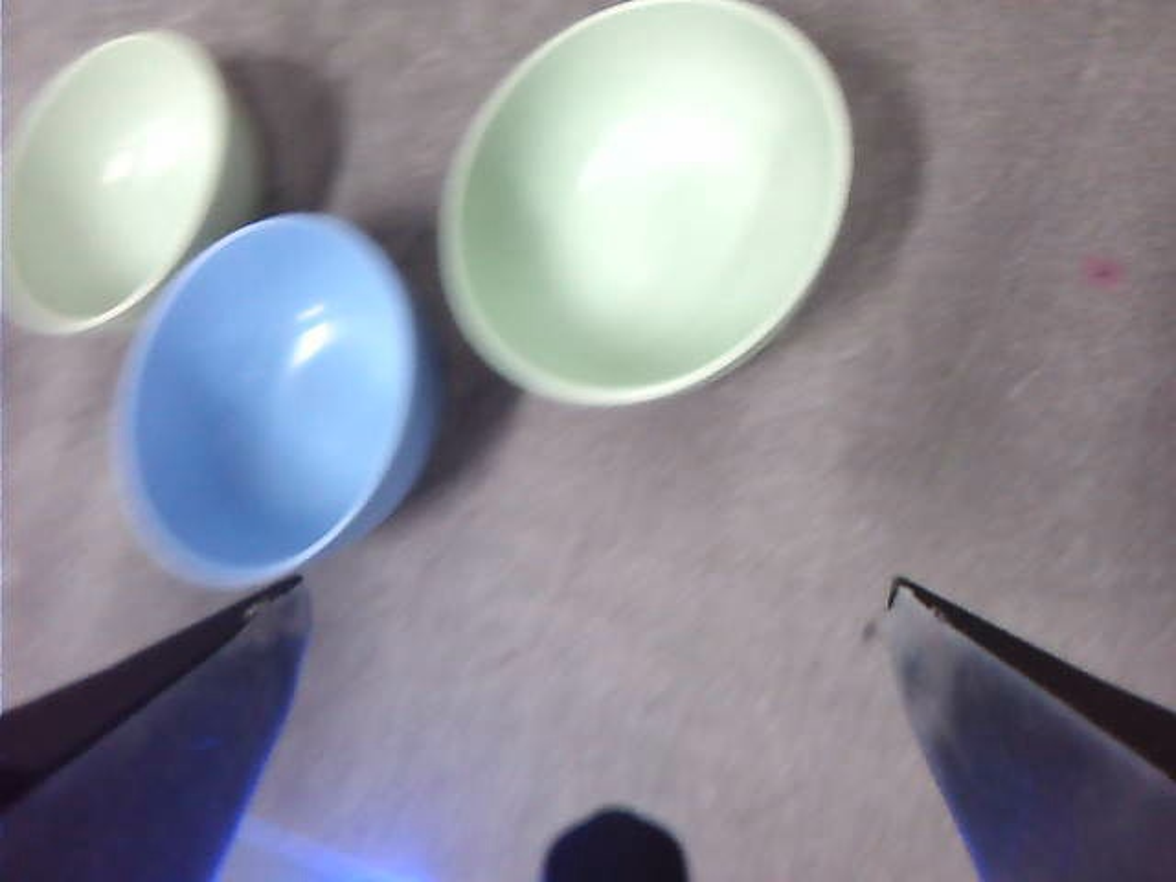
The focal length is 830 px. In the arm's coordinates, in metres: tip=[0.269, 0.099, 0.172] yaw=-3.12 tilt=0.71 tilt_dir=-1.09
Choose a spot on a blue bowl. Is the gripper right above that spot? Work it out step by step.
Blue bowl: pixel (272, 390)
Spot straight below the gripper: (766, 627)
Gap right in the image: about -0.213 m
Gap up in the image: about 0.103 m
Image right, in the arm's axes = (cos(yaw), sin(yaw)) = (cos(-3.12), sin(-3.12)) = (-1.000, -0.022)
Image up, in the arm's axes = (-sin(yaw), cos(yaw)) = (0.022, -1.000)
Move = gap right * image right + gap up * image up = -0.213 * (-1.000, -0.022) + 0.103 * (0.022, -1.000) = (0.215, -0.098) m
Goal = tip + move = (0.269, 0.099) + (0.215, -0.098) = (0.484, 0.001) m
Distance to move = sqrt(0.215^2 + (-0.098)^2) = 0.236 m
Lined up (within 0.02 m)? 0.236 >= 0.02, so no
